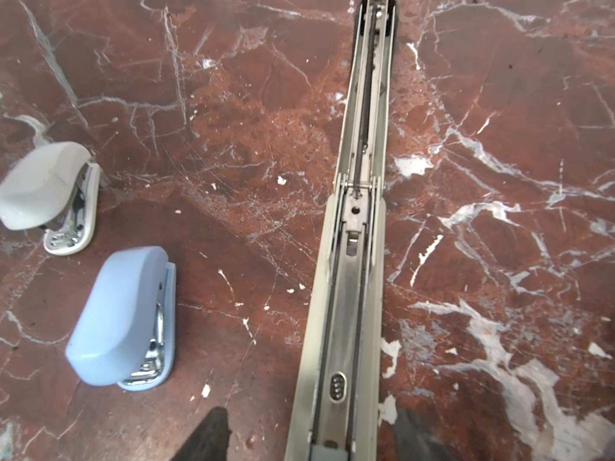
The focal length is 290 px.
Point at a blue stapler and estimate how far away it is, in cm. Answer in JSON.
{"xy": [120, 346], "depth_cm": 11.3}
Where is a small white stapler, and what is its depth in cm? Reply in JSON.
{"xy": [46, 195], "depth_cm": 15.2}
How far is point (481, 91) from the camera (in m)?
0.189
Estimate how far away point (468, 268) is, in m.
0.147
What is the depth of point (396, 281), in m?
0.148
